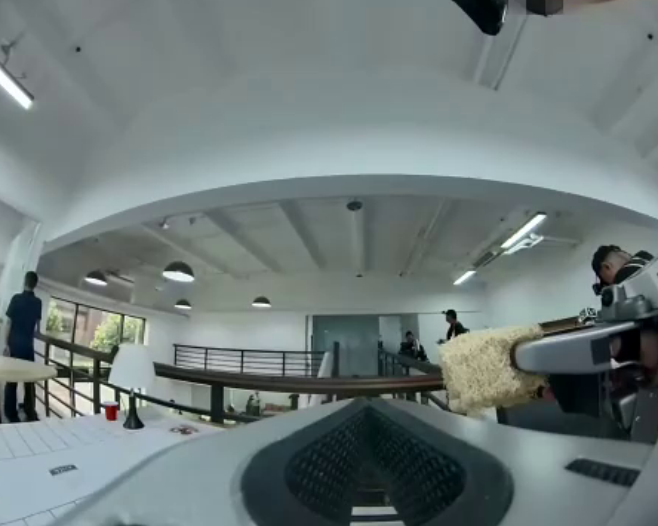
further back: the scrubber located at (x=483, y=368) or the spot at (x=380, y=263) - the spot at (x=380, y=263)
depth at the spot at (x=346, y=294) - 6.73 m
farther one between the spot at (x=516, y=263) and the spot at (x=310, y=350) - the spot at (x=310, y=350)
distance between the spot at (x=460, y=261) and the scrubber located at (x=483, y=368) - 6.68 m
